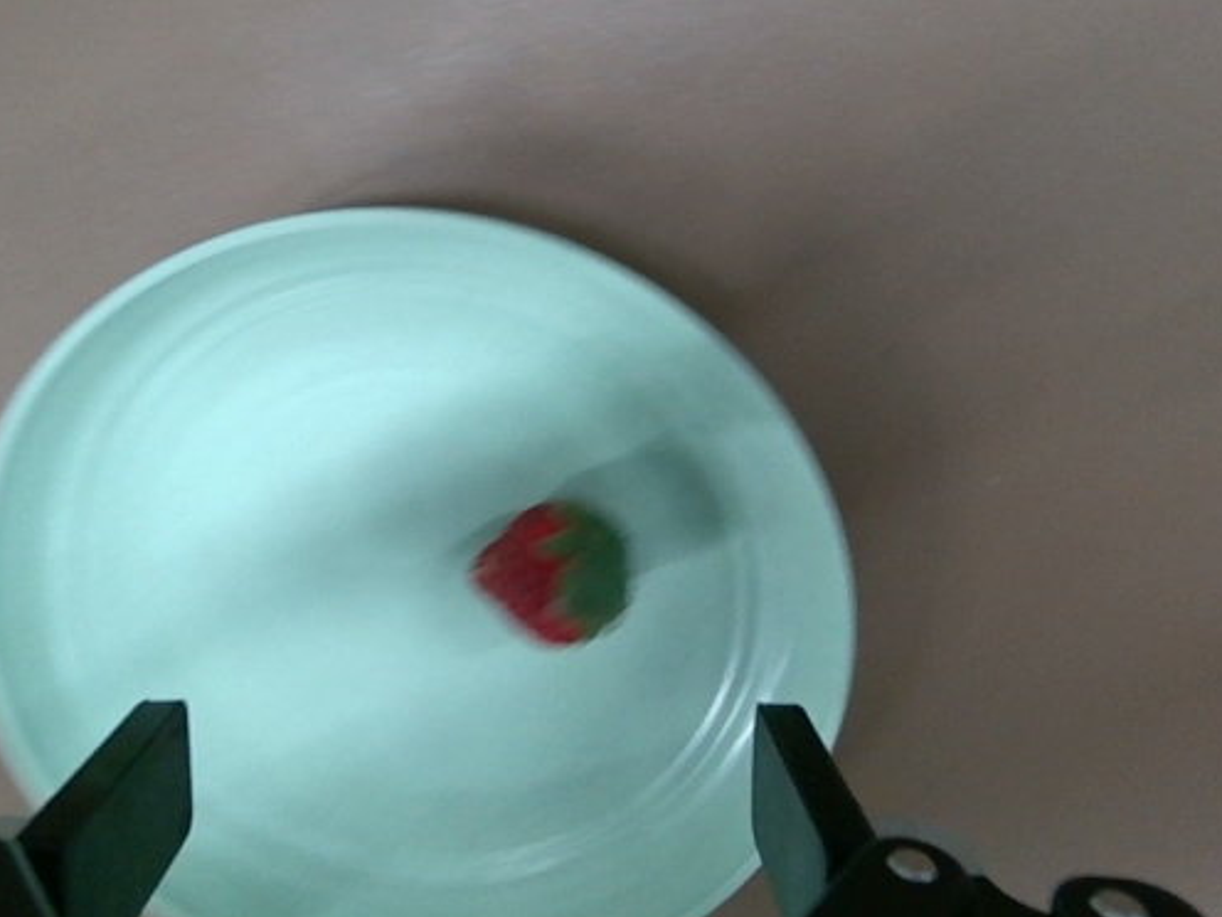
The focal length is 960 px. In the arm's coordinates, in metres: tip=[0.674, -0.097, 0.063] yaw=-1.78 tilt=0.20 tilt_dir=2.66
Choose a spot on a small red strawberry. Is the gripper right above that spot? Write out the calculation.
Small red strawberry: pixel (558, 563)
Going straight down, the gripper lands at: (498, 589)
Error right in the image: about 0.013 m
Error up in the image: about 0.009 m
Image right, in the arm's axes = (cos(yaw), sin(yaw)) = (cos(-1.78), sin(-1.78)) = (-0.208, -0.978)
Image up, in the arm's axes = (-sin(yaw), cos(yaw)) = (0.978, -0.208)
Move = error right * image right + error up * image up = 0.013 * (-0.208, -0.978) + 0.009 * (0.978, -0.208) = (0.006, -0.015) m
New position = tip + move = (0.674, -0.097) + (0.006, -0.015) = (0.680, -0.112) m
Distance to move = sqrt(0.006^2 + (-0.015)^2) = 0.016 m
Lined up (within 0.02 m)? 0.016 < 0.02, so yes
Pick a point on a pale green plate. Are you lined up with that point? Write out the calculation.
Pale green plate: pixel (245, 481)
Going straight down, the gripper lands at: (498, 589)
Error right in the image: about -0.061 m
Error up in the image: about 0.018 m
Image right, in the arm's axes = (cos(yaw), sin(yaw)) = (cos(-1.78), sin(-1.78)) = (-0.208, -0.978)
Image up, in the arm's axes = (-sin(yaw), cos(yaw)) = (0.978, -0.208)
Move = error right * image right + error up * image up = -0.061 * (-0.208, -0.978) + 0.018 * (0.978, -0.208) = (0.030, 0.056) m
New position = tip + move = (0.674, -0.097) + (0.030, 0.056) = (0.704, -0.041) m
Distance to move = sqrt(0.030^2 + 0.056^2) = 0.064 m
Lined up (within 0.02 m)? 0.064 >= 0.02, so no
